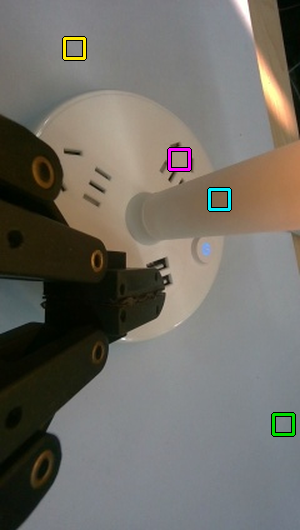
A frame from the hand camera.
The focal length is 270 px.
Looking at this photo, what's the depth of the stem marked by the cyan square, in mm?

Estimated at 82mm.

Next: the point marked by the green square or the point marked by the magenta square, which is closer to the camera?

I'd say the point marked by the magenta square.

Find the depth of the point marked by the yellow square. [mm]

About 137mm.

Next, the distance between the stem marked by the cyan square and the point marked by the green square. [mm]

Just about 273mm.

